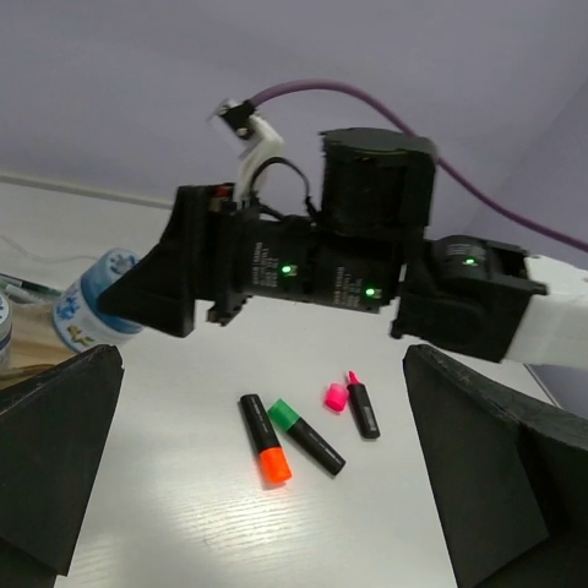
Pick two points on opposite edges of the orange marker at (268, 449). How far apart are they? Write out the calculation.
Actual size ≈ 10.4 cm
Endpoints: (248, 395), (281, 483)
Size in the image = √((281 - 248)² + (483 - 395)²) = 94 px
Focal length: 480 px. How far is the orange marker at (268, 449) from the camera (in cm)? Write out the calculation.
Distance from the camera = focal length · actual size / size in the image = 480 · 10.4 / 94 = 53.1 cm
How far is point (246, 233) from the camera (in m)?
0.324
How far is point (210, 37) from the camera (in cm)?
62.3
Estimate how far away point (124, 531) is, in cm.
40.5
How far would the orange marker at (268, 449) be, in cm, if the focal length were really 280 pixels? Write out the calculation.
Distance from the camera = focal length · actual size / size in the image = 280 · 10.4 / 94 = 31.0 cm
